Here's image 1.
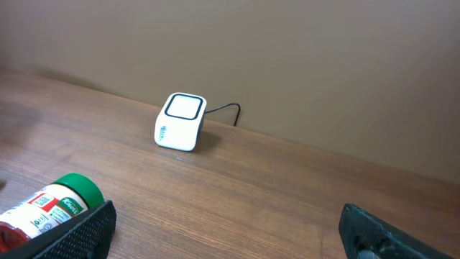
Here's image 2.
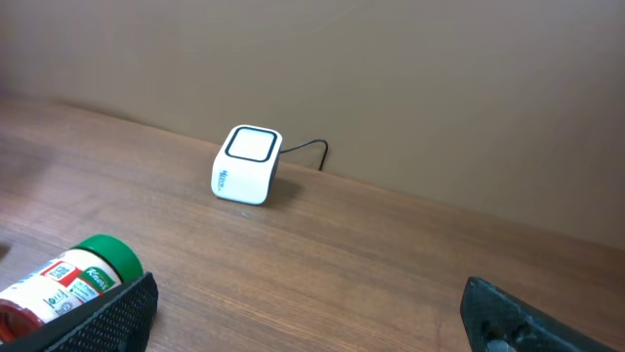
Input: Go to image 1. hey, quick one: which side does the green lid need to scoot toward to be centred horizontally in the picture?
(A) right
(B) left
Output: (A)
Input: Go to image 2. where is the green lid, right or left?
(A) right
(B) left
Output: (B)
